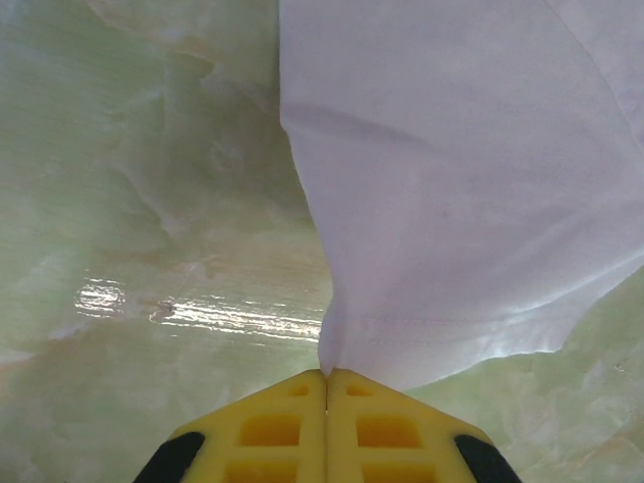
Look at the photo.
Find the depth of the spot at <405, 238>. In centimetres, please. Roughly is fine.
Approximately 17 centimetres.
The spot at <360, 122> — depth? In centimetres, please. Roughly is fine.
The camera is 15 centimetres from the spot at <360, 122>.
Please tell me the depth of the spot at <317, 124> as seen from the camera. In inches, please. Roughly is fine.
6 inches, roughly.
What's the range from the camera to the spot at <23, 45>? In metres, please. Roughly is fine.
It's about 0.12 metres away.
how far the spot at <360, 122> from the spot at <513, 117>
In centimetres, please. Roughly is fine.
Close to 6 centimetres.
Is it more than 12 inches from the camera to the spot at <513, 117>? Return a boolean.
false
